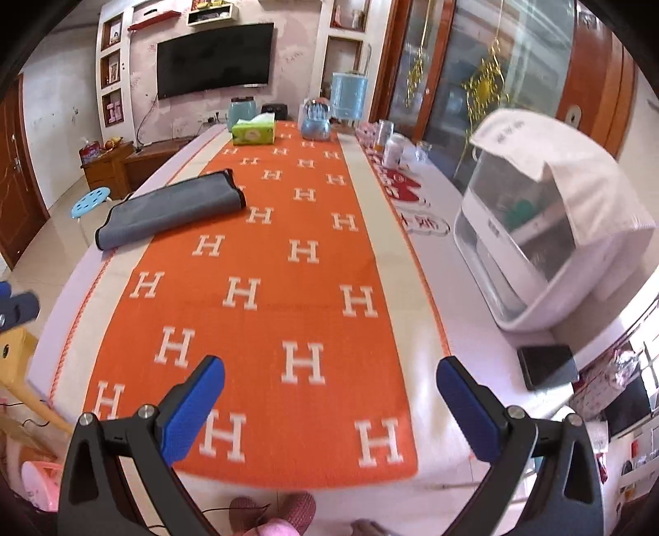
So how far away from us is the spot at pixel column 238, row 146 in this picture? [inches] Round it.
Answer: 27in.
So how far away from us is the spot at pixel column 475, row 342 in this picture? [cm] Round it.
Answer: 30cm.
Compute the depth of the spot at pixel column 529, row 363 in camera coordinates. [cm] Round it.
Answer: 27cm.
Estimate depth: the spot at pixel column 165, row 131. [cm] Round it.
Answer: 181cm.
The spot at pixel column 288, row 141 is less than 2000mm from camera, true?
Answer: Yes.
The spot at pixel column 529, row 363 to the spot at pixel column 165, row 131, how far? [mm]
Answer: 3010mm.
